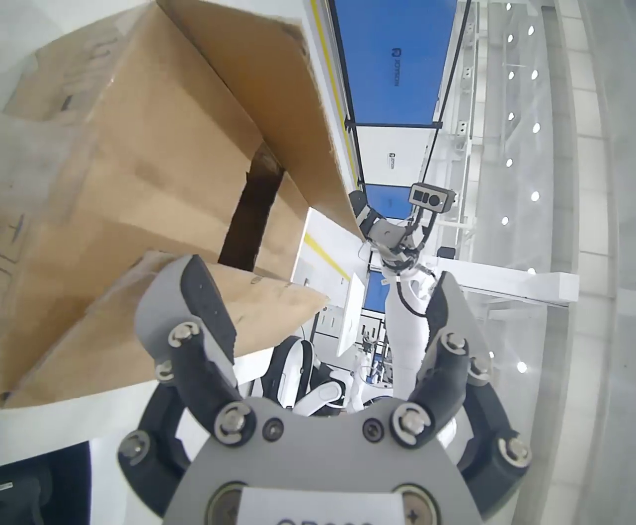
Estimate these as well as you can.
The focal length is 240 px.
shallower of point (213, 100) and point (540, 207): Point (213, 100).
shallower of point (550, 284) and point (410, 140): Point (410, 140).
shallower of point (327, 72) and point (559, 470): Point (327, 72).
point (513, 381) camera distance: 4.96 m.
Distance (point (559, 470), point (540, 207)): 5.03 m.
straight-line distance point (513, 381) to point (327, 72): 6.66 m.
